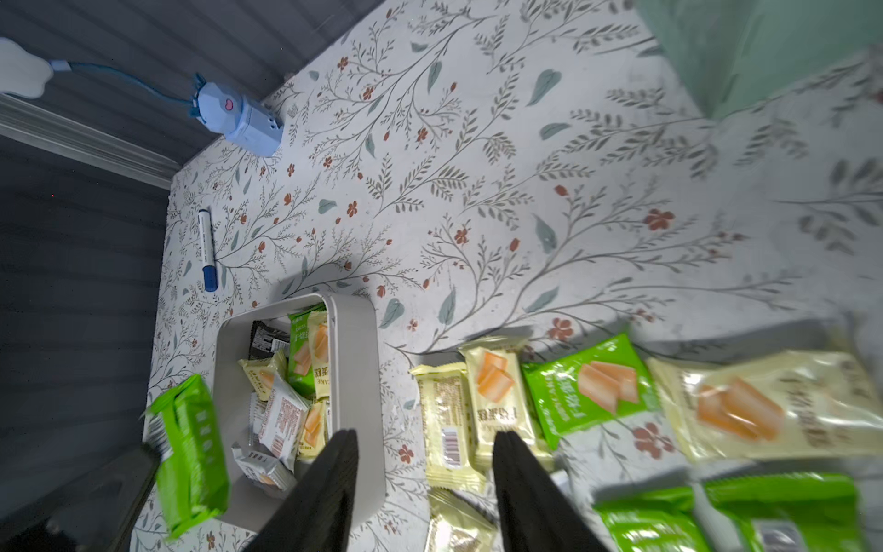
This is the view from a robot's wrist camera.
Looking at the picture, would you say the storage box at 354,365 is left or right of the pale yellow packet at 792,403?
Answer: left
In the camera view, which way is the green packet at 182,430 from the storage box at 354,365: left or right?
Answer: left
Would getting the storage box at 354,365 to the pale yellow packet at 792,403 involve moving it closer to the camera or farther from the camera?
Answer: closer
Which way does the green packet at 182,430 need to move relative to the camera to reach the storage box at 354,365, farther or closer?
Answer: farther
